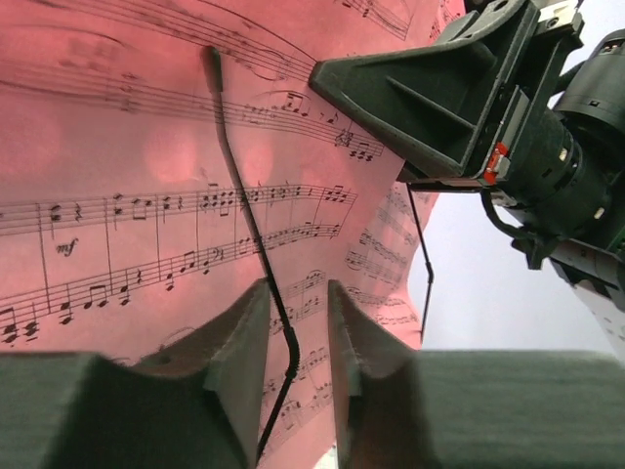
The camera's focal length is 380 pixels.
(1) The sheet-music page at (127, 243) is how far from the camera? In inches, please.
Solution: 4.8
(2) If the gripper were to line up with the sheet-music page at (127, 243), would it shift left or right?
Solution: left
